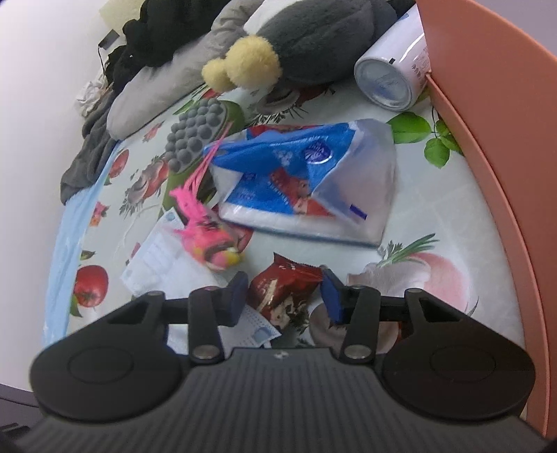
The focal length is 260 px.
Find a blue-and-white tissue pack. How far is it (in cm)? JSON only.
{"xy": [313, 185], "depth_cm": 14.4}
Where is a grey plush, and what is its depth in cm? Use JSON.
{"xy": [313, 38], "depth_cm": 17.0}
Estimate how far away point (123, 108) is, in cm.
49.4
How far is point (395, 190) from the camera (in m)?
0.176
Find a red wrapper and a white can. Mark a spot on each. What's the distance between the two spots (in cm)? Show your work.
Red wrapper: at (282, 286), depth ~ 14.2 cm
White can: at (390, 80), depth ~ 17.3 cm
Gap in the image plane ~ 17.1 cm
Depth gap = 17.3 - 14.2 = 3.1 cm
Straight-line distance = sqrt(gap in the image plane**2 + depth gap**2) = sqrt(17.1**2 + 3.1**2) = 17.4 cm
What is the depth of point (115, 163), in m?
0.453
